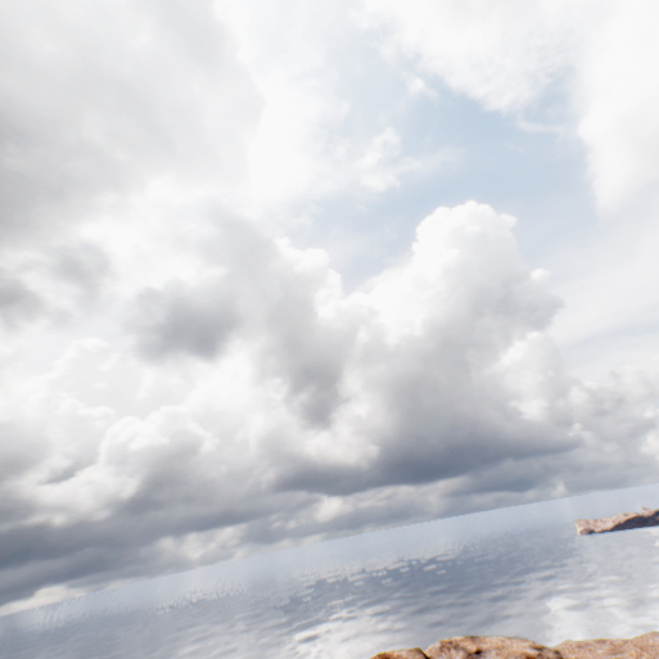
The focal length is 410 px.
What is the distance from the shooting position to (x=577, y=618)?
261ft

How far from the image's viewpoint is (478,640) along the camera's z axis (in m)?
39.8

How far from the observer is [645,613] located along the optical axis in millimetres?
76073

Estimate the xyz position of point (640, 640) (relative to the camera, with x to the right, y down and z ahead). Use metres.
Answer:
(26.74, 26.25, 36.89)

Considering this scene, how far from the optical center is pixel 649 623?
71507mm

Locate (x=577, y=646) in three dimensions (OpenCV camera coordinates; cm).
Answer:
(2421, 3038, 4201)

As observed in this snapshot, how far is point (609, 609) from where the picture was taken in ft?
266

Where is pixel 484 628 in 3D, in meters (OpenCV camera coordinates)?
(30.02, 56.47, 82.91)

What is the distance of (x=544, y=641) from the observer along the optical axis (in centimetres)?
7202

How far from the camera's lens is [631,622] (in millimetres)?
73442

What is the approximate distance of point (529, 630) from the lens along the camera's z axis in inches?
3082

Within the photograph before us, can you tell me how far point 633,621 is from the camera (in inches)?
2903
